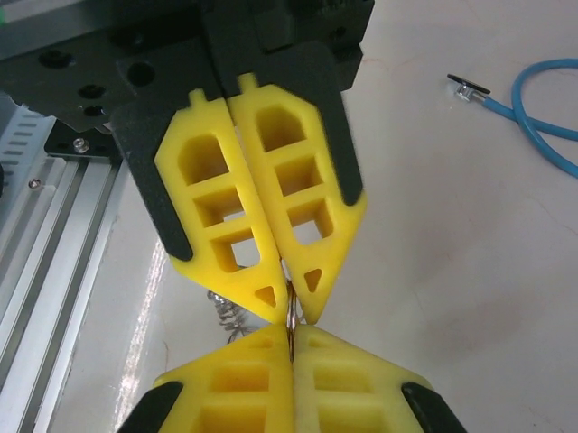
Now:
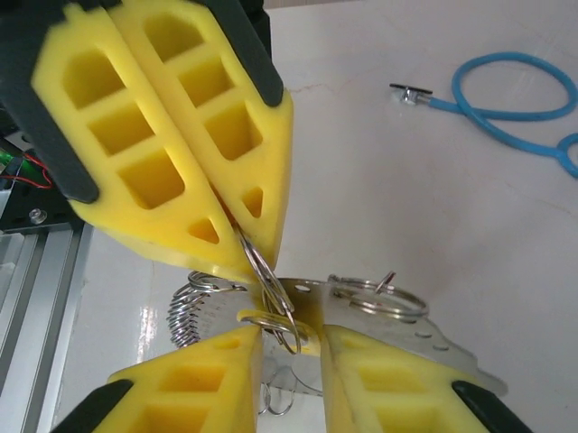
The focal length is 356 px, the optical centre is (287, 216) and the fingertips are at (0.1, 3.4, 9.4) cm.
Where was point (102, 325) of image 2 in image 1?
[128, 260]
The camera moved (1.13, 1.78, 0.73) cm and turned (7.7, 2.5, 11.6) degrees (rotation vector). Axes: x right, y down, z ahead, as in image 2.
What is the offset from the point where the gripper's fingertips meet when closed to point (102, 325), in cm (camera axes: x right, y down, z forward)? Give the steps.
Same point in image 1: (128, 260)
Lens distortion: small
Without the rotation = (128, 260) rotated by (-7.7, -2.5, -11.6) degrees = (121, 346)
Shift in y = 346 − 325 = 21 px
Pixels from centre = 346 − 216 = 130 px
Depth = (focal length × move down − pixels from centre × move ahead) / shift = (356 × 1.78 − 130 × 0.73) / 21 = (633.68 − 94.9) / 21 = 538.78 / 21 = 25.7 cm
Right of the camera = (x − centre x) × depth / focal length = (102 − 287) × 25.7 / 356 = -13.4 cm
Down from the camera = (y − centre y) × depth / focal length = (325 − 216) × 25.7 / 356 = 7.9 cm
From the fingertips = (right, down, depth) − fingertips = (-13.4, 7.9, 25.7) − (0.1, 3.4, 9.4) = (-13.5, 4.5, 16.3) cm
If I closed now, would that point be between the fingertips? no
